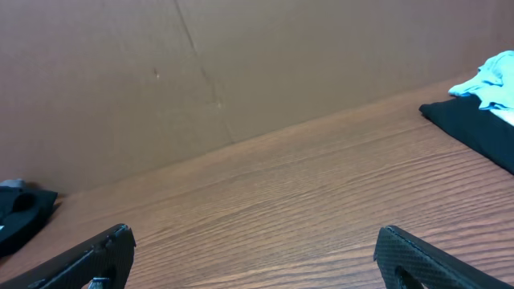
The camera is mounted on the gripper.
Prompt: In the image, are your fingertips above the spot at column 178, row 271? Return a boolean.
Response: True.

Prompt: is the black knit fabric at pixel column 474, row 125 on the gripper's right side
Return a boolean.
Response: True

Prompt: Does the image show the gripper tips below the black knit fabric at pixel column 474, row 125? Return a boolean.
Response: True.

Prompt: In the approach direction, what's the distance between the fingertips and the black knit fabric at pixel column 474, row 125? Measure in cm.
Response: Around 29.4 cm forward.

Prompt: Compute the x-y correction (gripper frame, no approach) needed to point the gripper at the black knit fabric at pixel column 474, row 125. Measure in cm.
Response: The gripper should go 32.8 cm right and 6.5 cm down.

